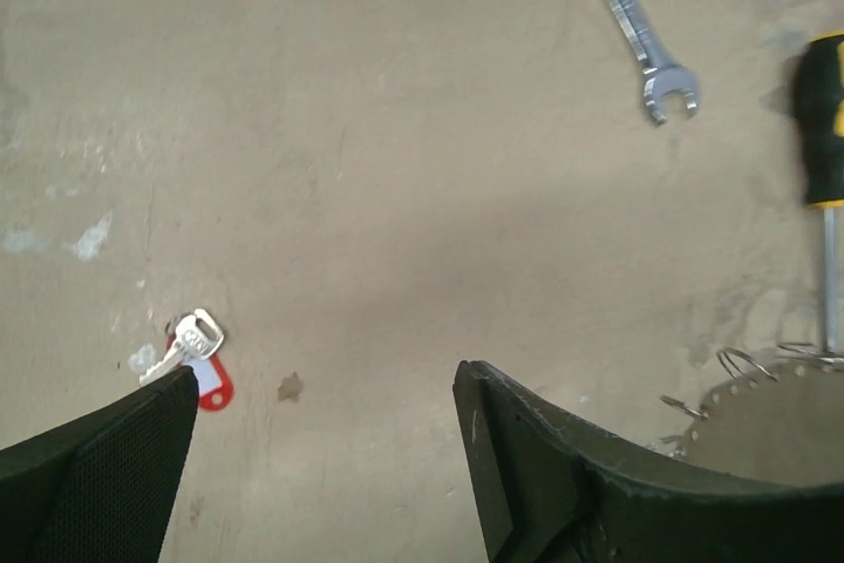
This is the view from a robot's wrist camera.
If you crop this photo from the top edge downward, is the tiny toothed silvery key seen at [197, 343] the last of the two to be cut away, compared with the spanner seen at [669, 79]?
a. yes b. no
a. yes
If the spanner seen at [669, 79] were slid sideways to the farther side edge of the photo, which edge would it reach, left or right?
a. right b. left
b. left
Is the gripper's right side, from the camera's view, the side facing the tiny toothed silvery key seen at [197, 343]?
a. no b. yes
a. no
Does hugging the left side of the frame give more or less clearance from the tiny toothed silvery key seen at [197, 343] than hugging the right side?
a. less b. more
a. less
